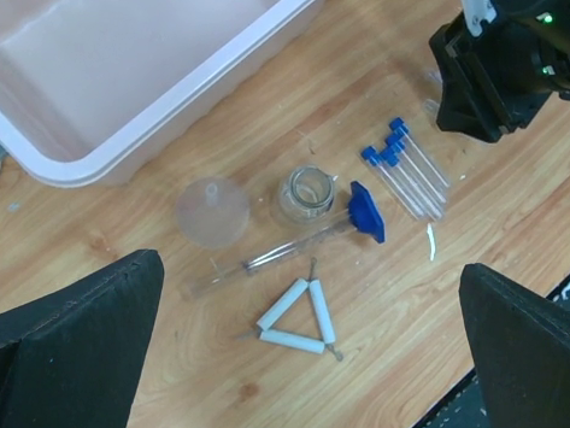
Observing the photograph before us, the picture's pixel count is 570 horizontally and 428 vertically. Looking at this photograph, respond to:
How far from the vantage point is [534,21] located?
262 millimetres

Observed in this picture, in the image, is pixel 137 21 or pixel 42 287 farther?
pixel 137 21

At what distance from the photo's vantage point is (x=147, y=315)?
143mm

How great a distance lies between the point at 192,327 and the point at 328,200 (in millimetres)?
159

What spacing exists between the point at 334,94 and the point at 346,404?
27.8 centimetres

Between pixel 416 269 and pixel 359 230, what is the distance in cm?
7.1

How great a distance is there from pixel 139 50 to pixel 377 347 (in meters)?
0.34

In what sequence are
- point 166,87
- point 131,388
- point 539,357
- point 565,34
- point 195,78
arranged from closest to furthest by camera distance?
1. point 539,357
2. point 131,388
3. point 565,34
4. point 195,78
5. point 166,87

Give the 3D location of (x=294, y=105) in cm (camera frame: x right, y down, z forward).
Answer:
(1.0, -10.1, 48.1)

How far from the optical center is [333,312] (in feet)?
1.50

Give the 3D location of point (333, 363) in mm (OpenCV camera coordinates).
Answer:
(42, 128, 449)

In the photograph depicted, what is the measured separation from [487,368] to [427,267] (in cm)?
35.9

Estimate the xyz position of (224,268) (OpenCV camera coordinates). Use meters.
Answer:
(-0.051, 0.046, 0.451)

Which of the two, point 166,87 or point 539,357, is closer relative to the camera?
point 539,357

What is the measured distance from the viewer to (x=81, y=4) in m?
0.47

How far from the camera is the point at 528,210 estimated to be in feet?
1.62

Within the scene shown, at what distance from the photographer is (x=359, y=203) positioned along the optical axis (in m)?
0.43

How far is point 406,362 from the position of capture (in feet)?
1.50

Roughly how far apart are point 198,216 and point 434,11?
31.3cm

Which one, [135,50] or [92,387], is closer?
[92,387]

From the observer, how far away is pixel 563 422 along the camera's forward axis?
0.282 ft

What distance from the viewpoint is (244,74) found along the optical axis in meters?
0.44

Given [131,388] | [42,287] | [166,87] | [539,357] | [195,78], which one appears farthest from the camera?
[166,87]
